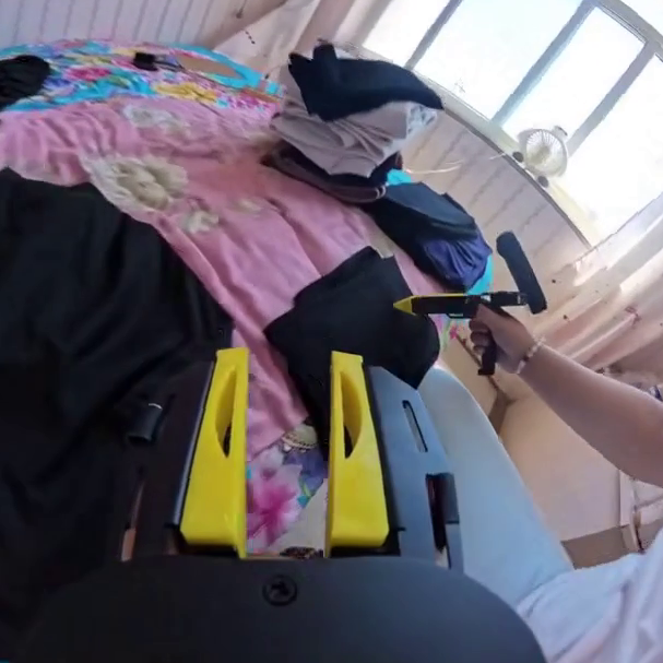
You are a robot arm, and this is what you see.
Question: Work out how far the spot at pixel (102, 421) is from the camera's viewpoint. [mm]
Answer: Roughly 189 millimetres.

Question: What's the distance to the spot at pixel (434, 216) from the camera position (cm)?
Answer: Roughly 63.0 centimetres.

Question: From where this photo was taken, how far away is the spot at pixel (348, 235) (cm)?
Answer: Roughly 55.0 centimetres.

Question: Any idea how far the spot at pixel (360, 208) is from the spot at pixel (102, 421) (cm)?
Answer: Roughly 62.4 centimetres.

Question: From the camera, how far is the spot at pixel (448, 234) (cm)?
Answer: Roughly 65.0 centimetres.

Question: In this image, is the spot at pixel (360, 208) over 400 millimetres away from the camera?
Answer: Yep.

